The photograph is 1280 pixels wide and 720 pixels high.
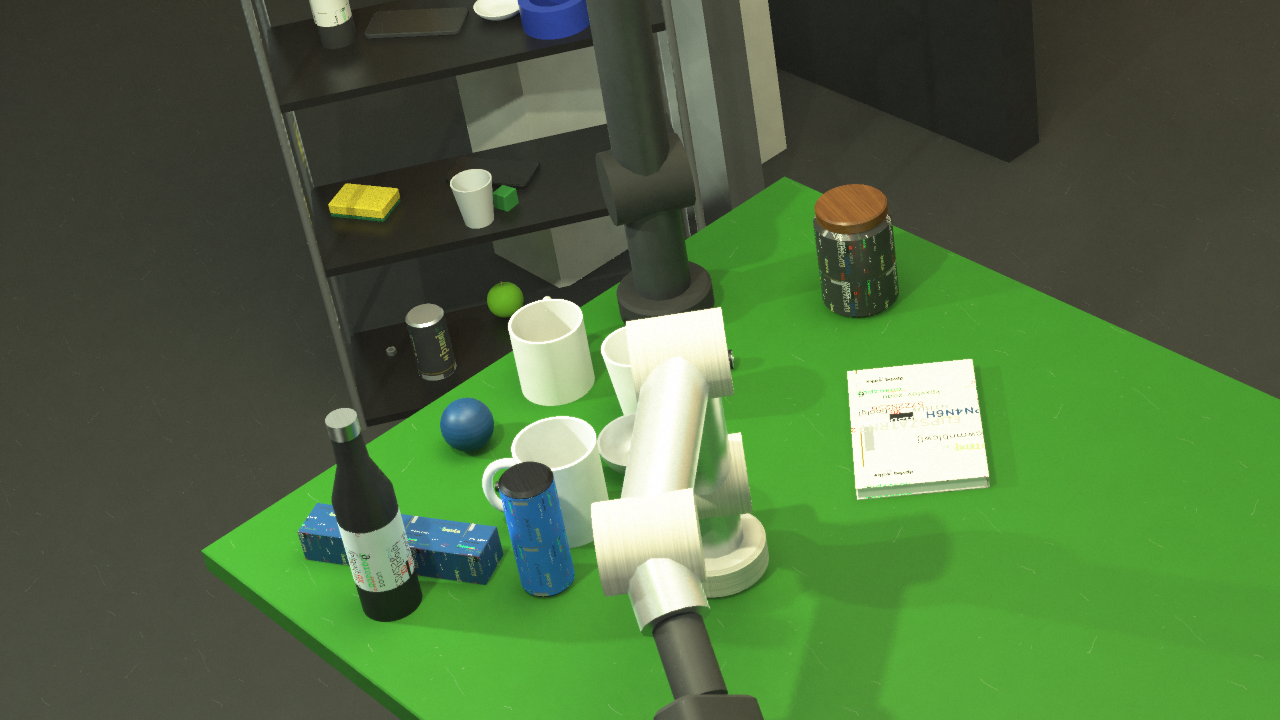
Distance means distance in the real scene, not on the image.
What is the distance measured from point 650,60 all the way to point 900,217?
1.908 m

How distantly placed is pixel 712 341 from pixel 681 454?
0.373ft

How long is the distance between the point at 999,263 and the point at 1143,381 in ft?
5.620

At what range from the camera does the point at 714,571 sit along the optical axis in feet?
7.409

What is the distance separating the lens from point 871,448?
240.0cm

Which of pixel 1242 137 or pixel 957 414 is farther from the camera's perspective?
pixel 1242 137

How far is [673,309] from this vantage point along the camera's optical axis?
2.607m

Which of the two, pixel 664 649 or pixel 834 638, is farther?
pixel 834 638

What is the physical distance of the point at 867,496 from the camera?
2.362m

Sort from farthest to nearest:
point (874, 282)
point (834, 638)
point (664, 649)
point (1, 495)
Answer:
point (1, 495)
point (874, 282)
point (834, 638)
point (664, 649)

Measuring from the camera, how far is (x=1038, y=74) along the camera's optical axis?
4.622 meters

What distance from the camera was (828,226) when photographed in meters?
2.540

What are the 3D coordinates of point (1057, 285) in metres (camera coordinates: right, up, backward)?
(0.712, 0.127, -4.069)

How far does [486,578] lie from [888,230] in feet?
1.921

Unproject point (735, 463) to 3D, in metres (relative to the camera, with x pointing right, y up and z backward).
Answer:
(0.089, -0.096, -2.213)

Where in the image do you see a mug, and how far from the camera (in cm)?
[551,352], 251.4 cm

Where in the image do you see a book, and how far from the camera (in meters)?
(916,430), 2.412 meters

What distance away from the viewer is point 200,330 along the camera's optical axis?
4.338 meters

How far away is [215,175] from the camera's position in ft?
15.651
